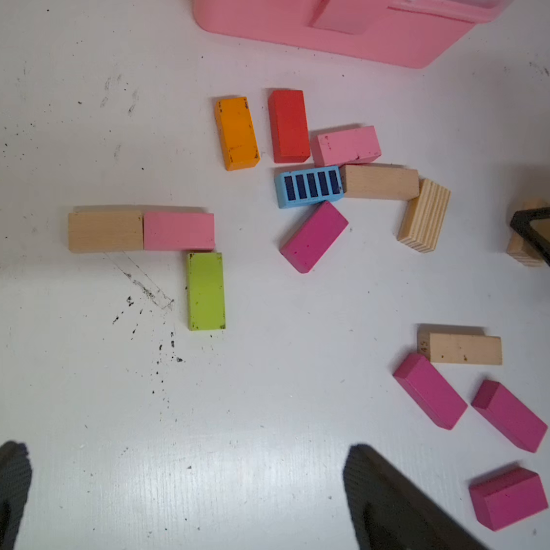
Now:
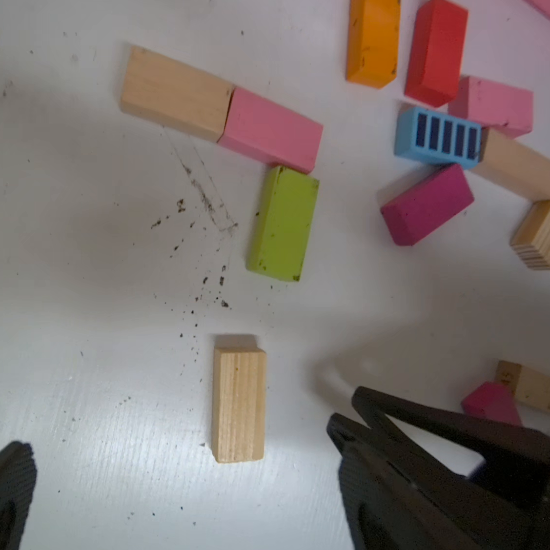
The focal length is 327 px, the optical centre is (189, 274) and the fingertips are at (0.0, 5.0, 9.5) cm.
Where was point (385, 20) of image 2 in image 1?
[239, 124]
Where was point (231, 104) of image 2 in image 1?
[143, 224]
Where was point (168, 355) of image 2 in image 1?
[146, 409]
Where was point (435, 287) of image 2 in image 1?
[341, 293]
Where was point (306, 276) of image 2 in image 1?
[231, 323]
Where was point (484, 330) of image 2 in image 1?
[396, 312]
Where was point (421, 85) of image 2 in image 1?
[281, 155]
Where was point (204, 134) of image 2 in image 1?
[132, 249]
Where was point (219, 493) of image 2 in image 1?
[212, 500]
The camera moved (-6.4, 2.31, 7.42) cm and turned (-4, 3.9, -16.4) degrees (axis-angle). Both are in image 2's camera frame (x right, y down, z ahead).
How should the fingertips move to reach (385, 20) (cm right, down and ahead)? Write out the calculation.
In image 1: (239, 124)
Lens distortion: small
Without the rotation = (239, 124) rotated by (4, -3.9, 16.4) degrees = (262, 116)
Parallax in x = 262 − 385 = -123 px
Pixels from centre = 262 − 189 = 73 px
Depth = (focal length × move right − pixels from centre × move ahead) / parallax = (327 × (-6.4) − 73 × 7.42) / (-123) = (-2092.8 − 541.66) / (-123) = -2634.46 / (-123) = 21.4 cm
Right of the camera ≈ 12.9 cm
Down from the camera ≈ -15.6 cm
From the fingertips = (right, down, depth) − fingertips = (12.9, -15.6, 21.4) − (0.0, 5.0, 9.5) = (12.9, -20.6, 11.9) cm
Is that point where the fingertips would close? no
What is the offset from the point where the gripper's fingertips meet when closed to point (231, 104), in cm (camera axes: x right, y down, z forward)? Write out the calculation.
In image 1: (143, 224)
Lens distortion: small
Without the rotation = (143, 224) rotated by (4, -3.9, 16.4) degrees = (139, 185)
Parallax in x = 139 − 231 = -92 px
Pixels from centre = 139 − 189 = -50 px
Depth = (focal length × move right − pixels from centre × move ahead) / parallax = (327 × (-6.4) − (-50) × 7.42) / (-92) = (-2092.8 − (-371)) / (-92) = -1721.8 / (-92) = 18.7 cm
Right of the camera ≈ 2.4 cm
Down from the camera ≈ -9.1 cm
From the fingertips = (right, down, depth) − fingertips = (2.4, -9.1, 18.7) − (0.0, 5.0, 9.5) = (2.4, -14.1, 9.2) cm
Is that point where the fingertips would close? no
